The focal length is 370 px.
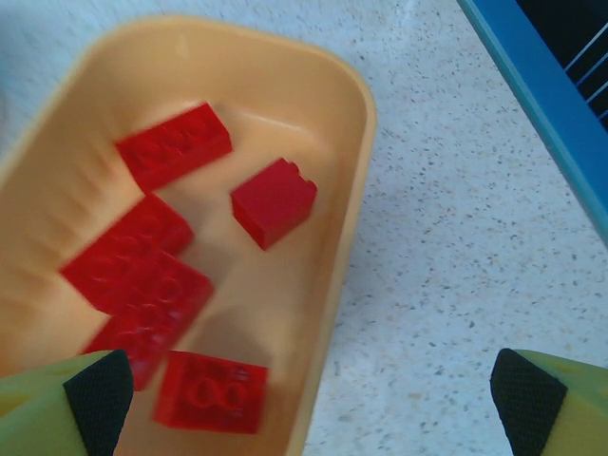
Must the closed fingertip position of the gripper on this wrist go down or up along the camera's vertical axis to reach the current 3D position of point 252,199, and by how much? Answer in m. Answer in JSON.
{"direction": "up", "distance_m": 0.052}

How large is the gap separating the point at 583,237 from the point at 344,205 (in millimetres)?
184

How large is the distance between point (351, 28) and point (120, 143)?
0.709 ft

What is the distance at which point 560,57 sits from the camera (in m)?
0.329

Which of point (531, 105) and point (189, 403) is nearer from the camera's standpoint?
point (189, 403)

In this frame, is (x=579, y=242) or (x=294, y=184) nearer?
(x=294, y=184)

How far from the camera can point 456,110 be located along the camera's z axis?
0.289 metres

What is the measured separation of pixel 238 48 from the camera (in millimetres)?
222

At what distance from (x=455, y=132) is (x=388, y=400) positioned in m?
0.197

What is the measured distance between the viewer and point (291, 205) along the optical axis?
0.678 feet

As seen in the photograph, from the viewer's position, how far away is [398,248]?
238mm

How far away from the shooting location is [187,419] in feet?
0.555

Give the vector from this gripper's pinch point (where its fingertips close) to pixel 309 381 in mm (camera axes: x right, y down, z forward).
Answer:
(0, 22, 48)

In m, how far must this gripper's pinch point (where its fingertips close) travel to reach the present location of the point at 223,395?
0.104

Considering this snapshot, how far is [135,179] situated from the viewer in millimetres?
217

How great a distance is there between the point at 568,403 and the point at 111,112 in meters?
0.251

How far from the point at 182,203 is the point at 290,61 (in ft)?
0.359

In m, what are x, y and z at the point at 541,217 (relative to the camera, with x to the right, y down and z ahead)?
(0.164, -0.010, 0.256)

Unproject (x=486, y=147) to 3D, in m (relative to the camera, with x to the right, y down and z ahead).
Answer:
(0.136, -0.063, 0.276)

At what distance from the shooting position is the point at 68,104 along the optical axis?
0.192 metres

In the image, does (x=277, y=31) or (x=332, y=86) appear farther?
(x=277, y=31)

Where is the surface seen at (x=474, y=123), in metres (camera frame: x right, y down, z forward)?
(0.130, -0.083, 0.285)

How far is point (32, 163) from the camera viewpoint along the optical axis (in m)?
0.179

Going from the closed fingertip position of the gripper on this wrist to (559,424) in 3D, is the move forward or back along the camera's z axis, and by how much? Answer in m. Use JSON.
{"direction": "back", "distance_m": 0.023}

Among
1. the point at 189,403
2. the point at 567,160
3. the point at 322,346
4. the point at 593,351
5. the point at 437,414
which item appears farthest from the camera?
the point at 567,160

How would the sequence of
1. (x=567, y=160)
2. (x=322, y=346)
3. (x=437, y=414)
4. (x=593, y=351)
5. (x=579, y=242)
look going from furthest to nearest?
(x=567, y=160)
(x=579, y=242)
(x=593, y=351)
(x=437, y=414)
(x=322, y=346)

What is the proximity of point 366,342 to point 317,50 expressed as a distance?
169 millimetres
